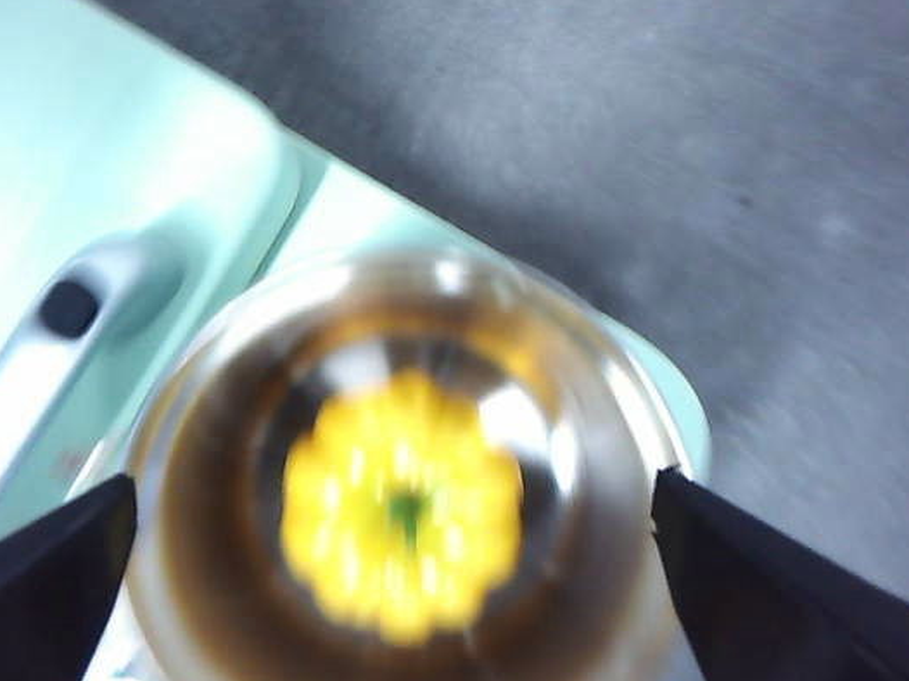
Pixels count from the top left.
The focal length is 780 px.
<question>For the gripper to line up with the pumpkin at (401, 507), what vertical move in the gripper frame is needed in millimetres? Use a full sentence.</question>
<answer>In the eye-in-hand camera, the up/down gap between the gripper's aim and the pumpkin at (401, 507) is 69 mm down.</answer>
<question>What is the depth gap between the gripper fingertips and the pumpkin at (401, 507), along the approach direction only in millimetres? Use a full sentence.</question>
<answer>In the gripper's forward direction, the gap from the tips to the pumpkin at (401, 507) measures 94 mm.</answer>
